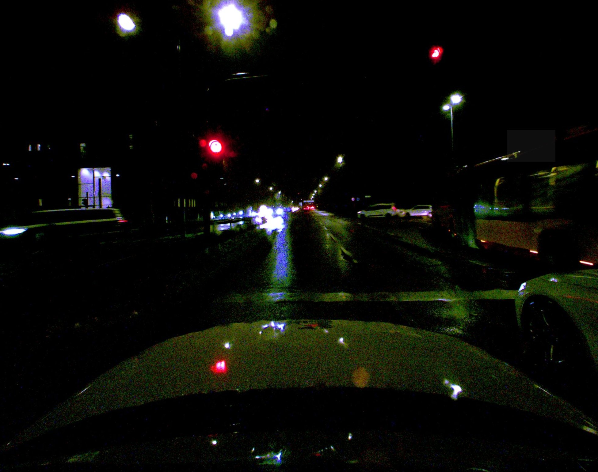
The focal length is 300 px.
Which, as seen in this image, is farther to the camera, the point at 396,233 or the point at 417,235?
the point at 396,233

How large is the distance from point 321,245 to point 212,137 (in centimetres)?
594

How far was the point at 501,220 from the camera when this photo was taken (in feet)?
25.6

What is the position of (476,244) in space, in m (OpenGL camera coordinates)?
(5.63, -0.27, -9.40)

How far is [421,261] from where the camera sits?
8.33m

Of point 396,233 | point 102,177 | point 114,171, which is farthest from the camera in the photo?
point 114,171

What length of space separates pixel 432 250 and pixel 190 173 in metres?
59.5

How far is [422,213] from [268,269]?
3110cm

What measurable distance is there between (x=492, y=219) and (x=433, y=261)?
2081mm

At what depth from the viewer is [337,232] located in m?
17.3

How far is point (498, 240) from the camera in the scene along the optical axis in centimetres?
809

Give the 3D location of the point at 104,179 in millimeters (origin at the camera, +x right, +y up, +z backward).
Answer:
(-18711, 5369, -28650)

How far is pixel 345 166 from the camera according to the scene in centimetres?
5739

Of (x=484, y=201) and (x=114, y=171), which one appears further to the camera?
(x=114, y=171)

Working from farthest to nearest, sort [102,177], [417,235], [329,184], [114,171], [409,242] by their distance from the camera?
[329,184] → [114,171] → [102,177] → [417,235] → [409,242]

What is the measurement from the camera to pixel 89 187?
28052 millimetres

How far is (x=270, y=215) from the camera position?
50.2 m

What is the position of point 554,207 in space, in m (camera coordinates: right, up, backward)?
(5.28, 0.57, -6.01)

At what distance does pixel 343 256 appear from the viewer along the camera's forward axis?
9437 mm

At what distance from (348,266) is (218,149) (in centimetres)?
503

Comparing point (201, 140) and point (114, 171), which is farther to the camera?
point (114, 171)

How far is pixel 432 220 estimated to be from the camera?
1969 cm

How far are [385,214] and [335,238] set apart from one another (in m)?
20.7
